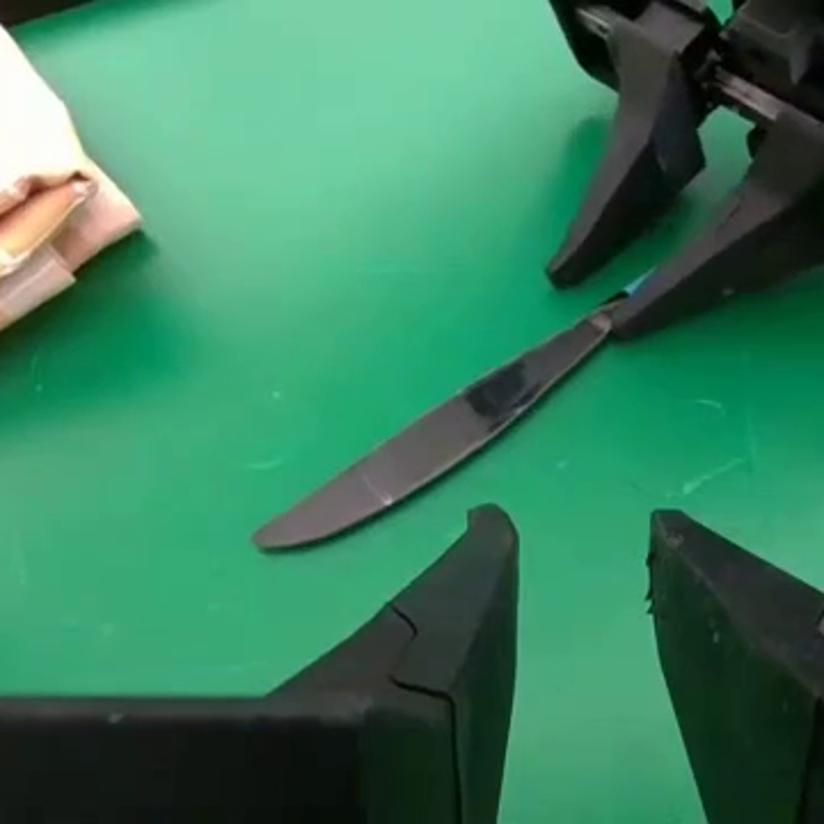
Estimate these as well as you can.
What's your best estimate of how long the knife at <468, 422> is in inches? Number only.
4.7
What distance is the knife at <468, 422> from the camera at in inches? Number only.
8.6
